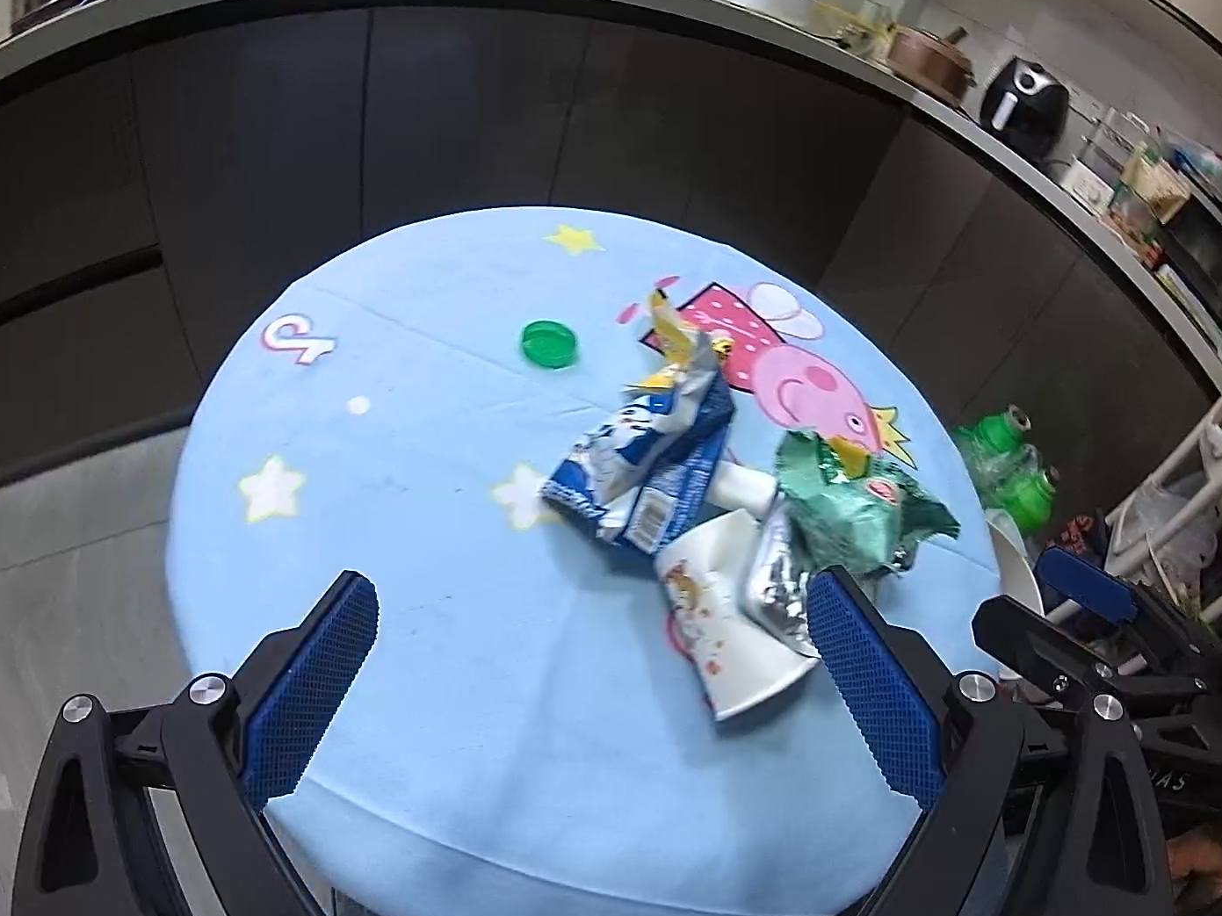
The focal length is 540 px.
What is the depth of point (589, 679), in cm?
22.1
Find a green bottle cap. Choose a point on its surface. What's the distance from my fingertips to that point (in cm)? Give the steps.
Where the fingertips would meet: pixel (595, 570), depth ≈ 13.1 cm
Green bottle cap: pixel (548, 342), depth ≈ 35.0 cm
Ahead = object depth - fingertip depth = 35.0 - 13.1 = 21.9 cm
Right of the fingertips ≈ -3.1 cm
Down from the fingertips ≈ -9.2 cm
Straight-line distance = √(ahead² + right² + down²) = √(21.9² + (-3.1)² + (-9.2)²) = 24.0 cm
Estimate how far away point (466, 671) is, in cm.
21.1
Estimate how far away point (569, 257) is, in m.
0.432
